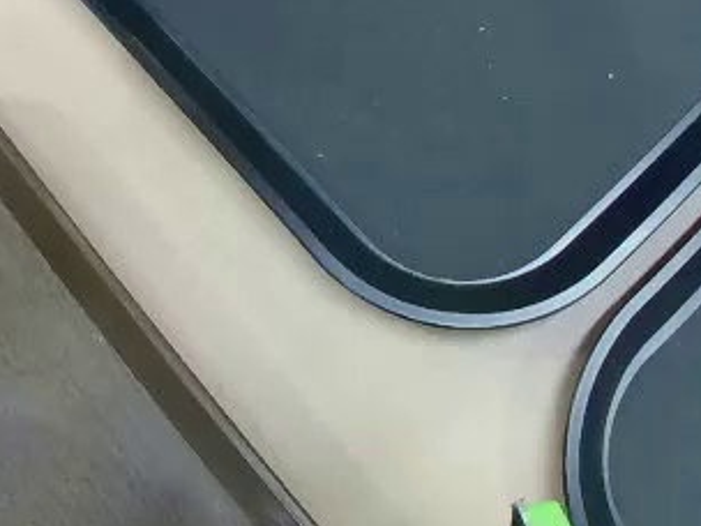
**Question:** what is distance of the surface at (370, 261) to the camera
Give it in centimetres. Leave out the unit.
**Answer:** 24.6

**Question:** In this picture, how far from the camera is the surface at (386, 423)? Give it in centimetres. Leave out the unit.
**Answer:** 24.0

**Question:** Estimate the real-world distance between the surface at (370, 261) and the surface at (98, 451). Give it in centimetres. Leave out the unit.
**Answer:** 10.0

